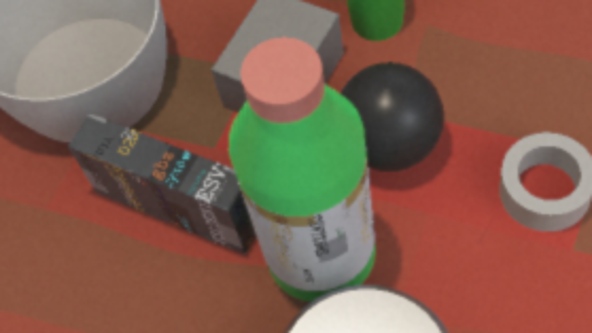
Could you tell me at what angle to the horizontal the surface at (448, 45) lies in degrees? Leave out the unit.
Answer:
0
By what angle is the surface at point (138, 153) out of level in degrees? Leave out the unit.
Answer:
0
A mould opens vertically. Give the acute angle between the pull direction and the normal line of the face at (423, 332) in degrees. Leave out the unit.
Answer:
0
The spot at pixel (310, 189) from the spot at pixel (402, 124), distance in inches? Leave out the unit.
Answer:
4.0
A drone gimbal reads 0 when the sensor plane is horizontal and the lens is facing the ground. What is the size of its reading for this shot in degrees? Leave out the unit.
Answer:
31
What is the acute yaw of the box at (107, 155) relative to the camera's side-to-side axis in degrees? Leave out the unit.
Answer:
27
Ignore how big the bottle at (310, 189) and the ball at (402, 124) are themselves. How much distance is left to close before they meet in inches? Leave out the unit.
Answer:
0.6
